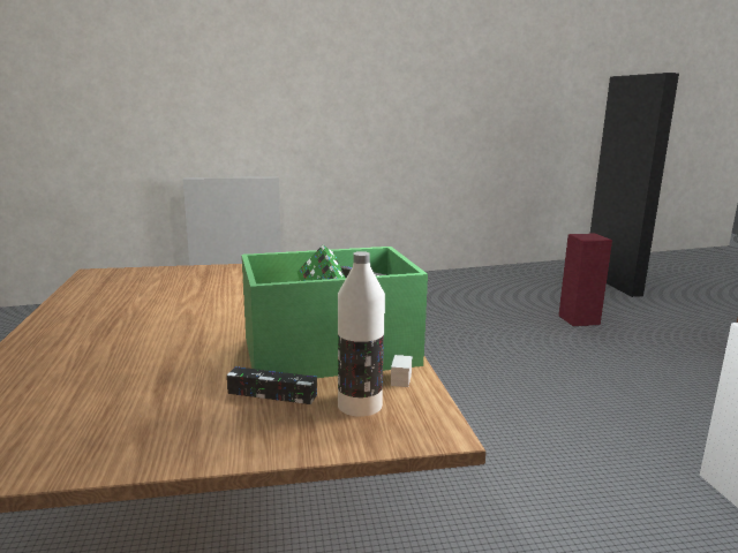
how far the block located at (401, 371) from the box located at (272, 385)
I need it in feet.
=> 0.9
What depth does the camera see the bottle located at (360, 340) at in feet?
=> 3.5
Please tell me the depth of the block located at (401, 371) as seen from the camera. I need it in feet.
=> 4.0
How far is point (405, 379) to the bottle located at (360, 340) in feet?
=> 0.7
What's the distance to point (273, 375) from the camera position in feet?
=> 3.8
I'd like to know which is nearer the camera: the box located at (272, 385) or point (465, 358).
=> box located at (272, 385)
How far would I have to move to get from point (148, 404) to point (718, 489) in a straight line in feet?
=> 5.9
